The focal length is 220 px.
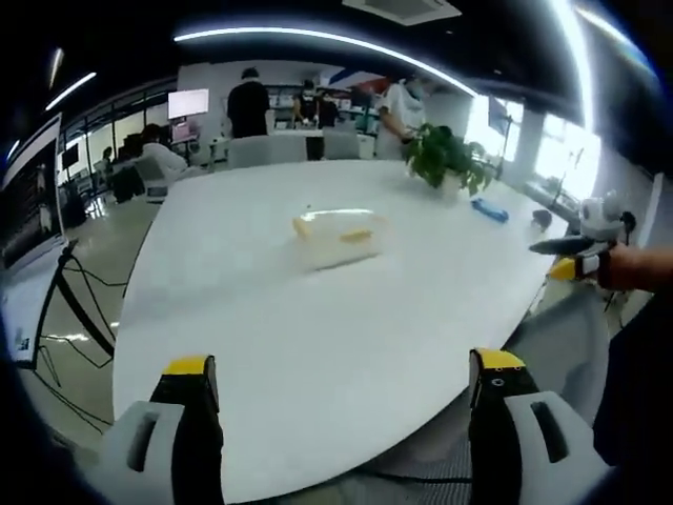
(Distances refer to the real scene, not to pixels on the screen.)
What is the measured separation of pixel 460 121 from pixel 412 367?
6.222 meters

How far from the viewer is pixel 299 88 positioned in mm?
3782

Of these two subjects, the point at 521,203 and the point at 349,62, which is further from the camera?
the point at 349,62

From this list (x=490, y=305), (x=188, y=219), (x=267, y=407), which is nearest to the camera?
(x=267, y=407)

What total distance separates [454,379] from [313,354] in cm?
19.9

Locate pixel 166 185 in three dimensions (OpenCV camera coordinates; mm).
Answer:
(-1554, -583, 1436)

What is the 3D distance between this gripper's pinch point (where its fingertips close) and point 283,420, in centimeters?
16.5

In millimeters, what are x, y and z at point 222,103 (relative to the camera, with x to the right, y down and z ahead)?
(-2357, -2889, 3147)

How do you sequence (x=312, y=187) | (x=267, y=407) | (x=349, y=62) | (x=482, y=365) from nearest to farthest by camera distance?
(x=482, y=365)
(x=267, y=407)
(x=312, y=187)
(x=349, y=62)

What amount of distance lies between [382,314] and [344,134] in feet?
7.315

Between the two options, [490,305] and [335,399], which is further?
[490,305]

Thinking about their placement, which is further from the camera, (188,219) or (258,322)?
(188,219)

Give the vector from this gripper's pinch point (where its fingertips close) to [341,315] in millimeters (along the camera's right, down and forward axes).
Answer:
(-1, 46, 206)

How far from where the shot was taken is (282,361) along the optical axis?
0.837ft

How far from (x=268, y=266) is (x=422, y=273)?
0.996 feet

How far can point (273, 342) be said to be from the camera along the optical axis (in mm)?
277

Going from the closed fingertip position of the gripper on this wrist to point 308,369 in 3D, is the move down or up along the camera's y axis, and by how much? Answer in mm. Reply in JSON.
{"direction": "down", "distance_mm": 98}

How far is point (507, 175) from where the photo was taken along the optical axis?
144.08 inches

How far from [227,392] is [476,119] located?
249.88 inches

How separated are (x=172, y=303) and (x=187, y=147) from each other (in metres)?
2.993

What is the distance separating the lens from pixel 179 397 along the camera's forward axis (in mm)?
55

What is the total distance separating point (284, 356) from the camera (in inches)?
10.33

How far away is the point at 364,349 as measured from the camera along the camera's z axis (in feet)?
0.928

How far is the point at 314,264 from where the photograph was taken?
414mm

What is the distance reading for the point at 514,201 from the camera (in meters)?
1.134

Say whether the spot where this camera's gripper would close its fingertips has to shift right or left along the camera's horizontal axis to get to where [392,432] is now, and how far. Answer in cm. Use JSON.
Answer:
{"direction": "right", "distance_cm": 5.8}

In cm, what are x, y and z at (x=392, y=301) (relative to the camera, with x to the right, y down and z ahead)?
(8.3, 8.3, 36.4)
